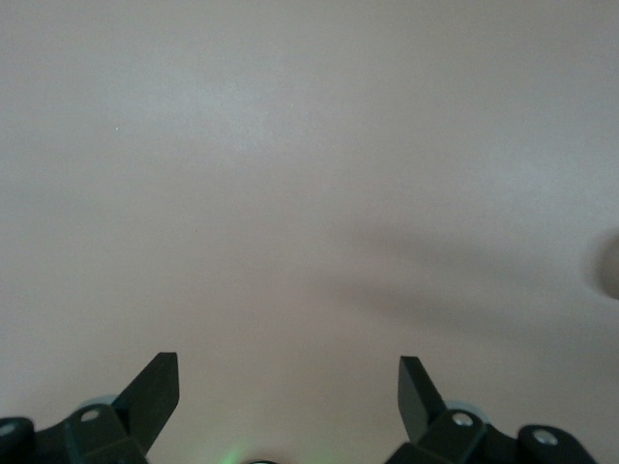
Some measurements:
pixel <66, 216> depth estimate ... 63.4 cm
spatial distance pixel <399, 284> to pixel <365, 288> ... 5.8 cm
camera range to pixel <399, 284> ... 62.4 cm
pixel <316, 183> depth from viewpoint ... 60.5 cm
